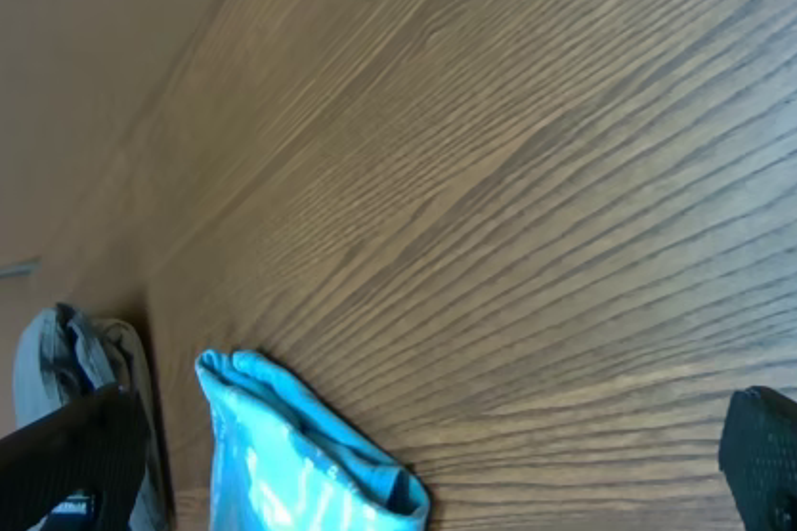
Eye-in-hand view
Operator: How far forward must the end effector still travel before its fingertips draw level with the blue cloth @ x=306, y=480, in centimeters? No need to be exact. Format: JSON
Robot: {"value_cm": 22}
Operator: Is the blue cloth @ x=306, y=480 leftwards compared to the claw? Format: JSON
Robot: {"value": true}
